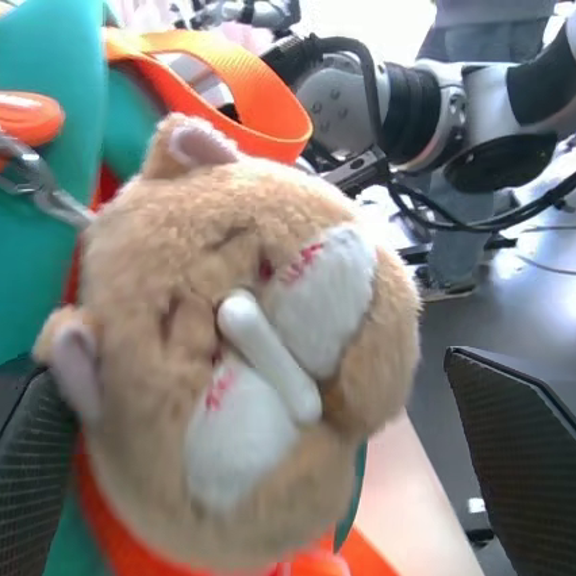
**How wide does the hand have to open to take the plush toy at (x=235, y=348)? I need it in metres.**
About 0.056 m.

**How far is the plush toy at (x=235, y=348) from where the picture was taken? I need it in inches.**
About 3.4 in.

